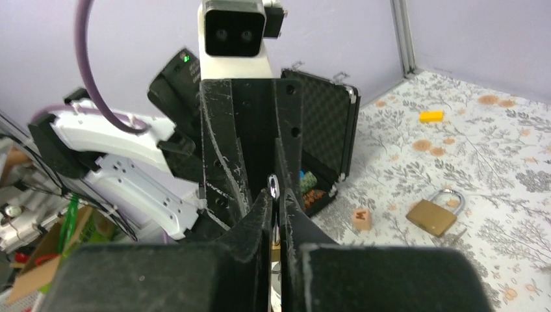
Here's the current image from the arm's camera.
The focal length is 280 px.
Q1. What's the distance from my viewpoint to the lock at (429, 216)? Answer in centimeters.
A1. around 50 cm

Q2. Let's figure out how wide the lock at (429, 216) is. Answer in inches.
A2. around 2 in

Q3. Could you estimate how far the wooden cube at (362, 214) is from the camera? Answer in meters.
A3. around 0.55 m

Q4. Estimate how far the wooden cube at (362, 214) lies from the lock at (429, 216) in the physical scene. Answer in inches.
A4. around 5 in

